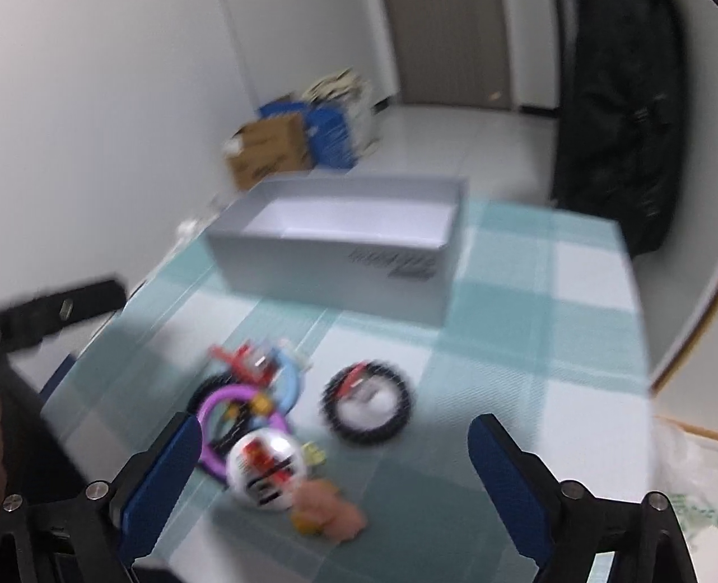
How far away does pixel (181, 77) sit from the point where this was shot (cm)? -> Roughly 89.2 cm.
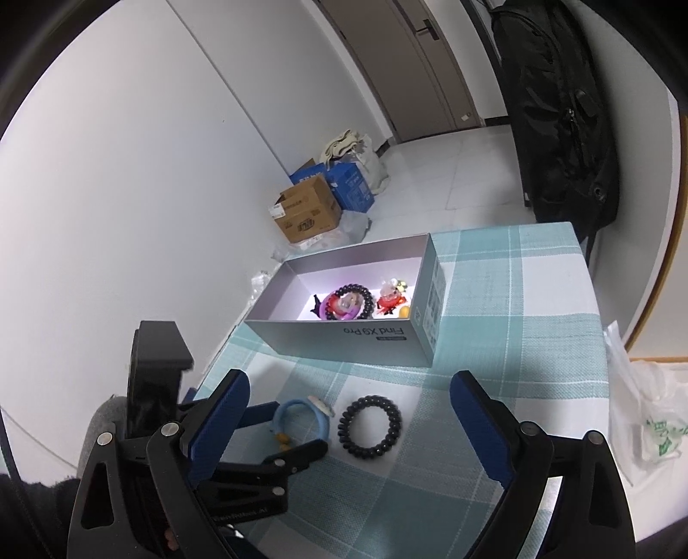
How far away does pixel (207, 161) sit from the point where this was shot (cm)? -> Roughly 92.1 cm.
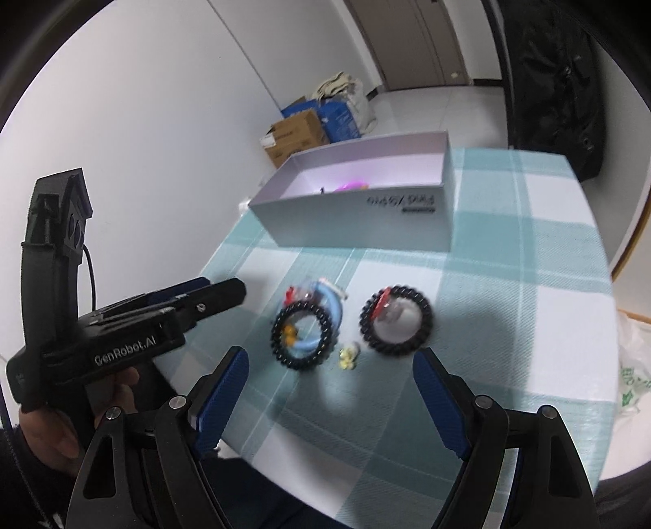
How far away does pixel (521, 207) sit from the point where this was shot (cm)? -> Roughly 17.1 cm.
